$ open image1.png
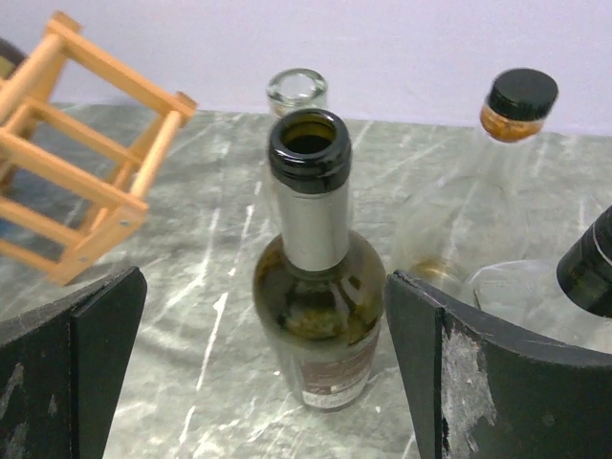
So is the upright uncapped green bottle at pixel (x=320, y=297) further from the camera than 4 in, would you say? yes
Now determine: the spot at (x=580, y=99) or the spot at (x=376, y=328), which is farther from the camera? spot at (x=580, y=99)
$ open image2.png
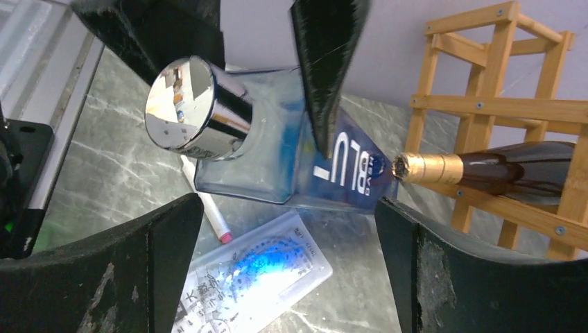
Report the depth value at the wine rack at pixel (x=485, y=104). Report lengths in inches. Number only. 13.2
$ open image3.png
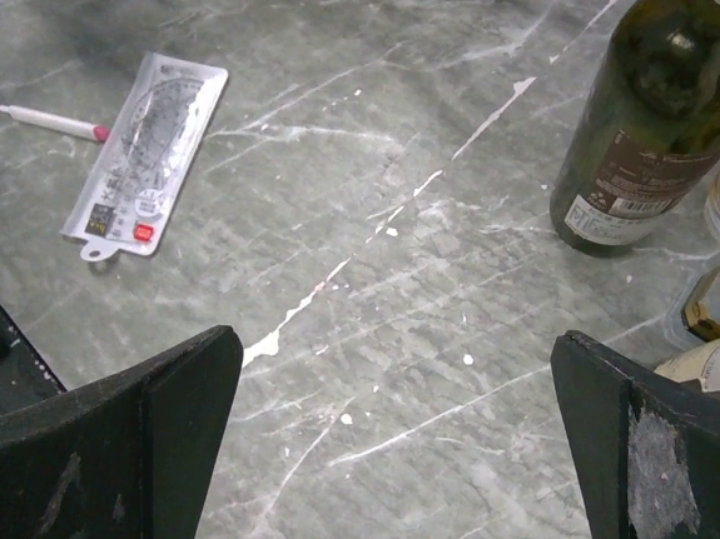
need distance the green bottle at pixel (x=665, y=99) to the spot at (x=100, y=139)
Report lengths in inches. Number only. 17.3
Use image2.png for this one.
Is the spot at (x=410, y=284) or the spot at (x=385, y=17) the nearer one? spot at (x=410, y=284)
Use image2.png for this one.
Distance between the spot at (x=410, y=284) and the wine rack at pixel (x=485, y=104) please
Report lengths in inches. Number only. 12.2
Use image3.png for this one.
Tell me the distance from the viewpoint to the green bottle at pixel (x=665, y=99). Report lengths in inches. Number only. 8.5
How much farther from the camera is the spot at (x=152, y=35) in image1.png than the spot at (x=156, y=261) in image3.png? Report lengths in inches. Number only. 2.7
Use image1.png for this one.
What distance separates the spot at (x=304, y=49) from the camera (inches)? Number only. 19.5
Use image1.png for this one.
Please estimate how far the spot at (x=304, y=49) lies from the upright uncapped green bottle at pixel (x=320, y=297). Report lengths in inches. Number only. 15.1
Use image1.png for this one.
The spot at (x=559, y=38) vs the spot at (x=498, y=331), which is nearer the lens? spot at (x=498, y=331)
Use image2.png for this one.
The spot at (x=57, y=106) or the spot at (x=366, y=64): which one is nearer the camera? spot at (x=57, y=106)
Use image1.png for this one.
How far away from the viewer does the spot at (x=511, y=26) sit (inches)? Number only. 17.1
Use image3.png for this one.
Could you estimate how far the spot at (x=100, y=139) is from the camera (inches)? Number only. 19.0
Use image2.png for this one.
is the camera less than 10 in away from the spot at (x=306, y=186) yes
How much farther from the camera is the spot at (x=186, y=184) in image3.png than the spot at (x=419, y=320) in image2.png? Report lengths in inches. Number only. 14.4
